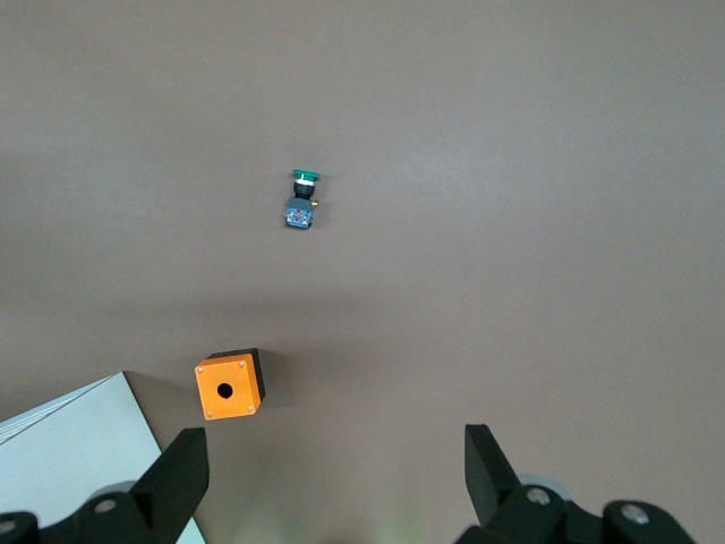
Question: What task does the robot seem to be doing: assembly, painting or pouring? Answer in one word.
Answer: Assembly

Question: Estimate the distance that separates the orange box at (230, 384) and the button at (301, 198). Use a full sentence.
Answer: A string stretched from the orange box at (230, 384) to the button at (301, 198) would measure 27.5 centimetres.

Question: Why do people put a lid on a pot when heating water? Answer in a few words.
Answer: To make it boil faster

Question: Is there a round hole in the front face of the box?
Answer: Yes, there is a round hole in the front face of the box.

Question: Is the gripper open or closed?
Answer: The gripper is open.

